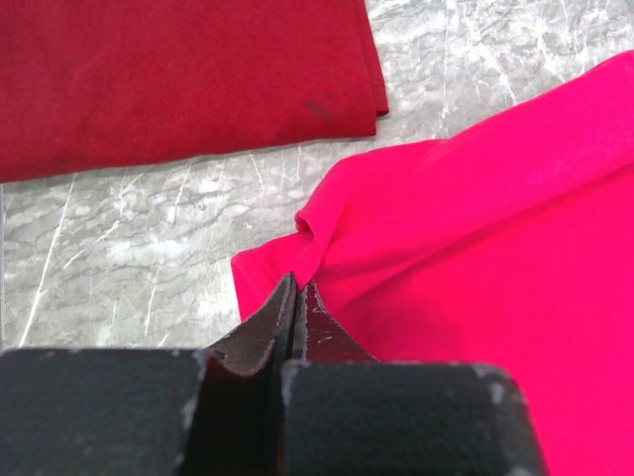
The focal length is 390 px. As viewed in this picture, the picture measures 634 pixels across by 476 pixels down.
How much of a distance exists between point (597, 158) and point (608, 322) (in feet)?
0.33

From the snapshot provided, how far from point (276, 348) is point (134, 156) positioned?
204 millimetres

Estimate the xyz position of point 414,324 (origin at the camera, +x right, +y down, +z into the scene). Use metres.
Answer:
(0.055, 0.047, 0.217)

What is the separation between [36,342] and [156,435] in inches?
10.78

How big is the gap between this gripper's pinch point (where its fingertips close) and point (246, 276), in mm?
80

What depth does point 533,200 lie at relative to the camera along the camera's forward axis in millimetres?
191

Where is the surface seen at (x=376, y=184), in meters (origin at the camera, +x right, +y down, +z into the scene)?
(0.032, -0.029, 0.206)

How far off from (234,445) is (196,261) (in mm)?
204

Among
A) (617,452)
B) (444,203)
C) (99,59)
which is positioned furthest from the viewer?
(99,59)

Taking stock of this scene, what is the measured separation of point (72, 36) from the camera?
0.24 metres

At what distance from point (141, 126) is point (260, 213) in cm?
8.9

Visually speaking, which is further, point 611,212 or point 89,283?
point 89,283

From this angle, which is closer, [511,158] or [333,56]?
[511,158]

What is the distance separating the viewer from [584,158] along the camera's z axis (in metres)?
0.18

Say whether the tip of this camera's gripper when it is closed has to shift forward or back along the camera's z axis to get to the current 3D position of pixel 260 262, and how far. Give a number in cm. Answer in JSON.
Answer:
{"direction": "forward", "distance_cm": 7.1}

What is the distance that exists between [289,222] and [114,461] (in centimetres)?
21.9

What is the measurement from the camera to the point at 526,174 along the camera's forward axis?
18.4cm

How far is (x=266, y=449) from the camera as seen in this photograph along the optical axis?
68 millimetres

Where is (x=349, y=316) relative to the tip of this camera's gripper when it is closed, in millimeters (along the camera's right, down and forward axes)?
(25, 25, 68)

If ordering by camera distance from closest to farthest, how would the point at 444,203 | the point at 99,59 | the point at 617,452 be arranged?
the point at 444,203 < the point at 617,452 < the point at 99,59

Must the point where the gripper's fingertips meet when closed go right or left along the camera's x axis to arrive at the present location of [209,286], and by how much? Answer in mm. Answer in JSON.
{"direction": "left", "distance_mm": 60}

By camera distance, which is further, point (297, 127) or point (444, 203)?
point (297, 127)

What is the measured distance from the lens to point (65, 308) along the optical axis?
0.24m

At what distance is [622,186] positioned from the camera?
22.7 centimetres

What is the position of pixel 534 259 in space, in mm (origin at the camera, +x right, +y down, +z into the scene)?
(127, 11, 223)

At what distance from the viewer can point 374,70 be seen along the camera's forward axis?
24.6 cm

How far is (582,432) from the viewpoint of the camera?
21.1 cm
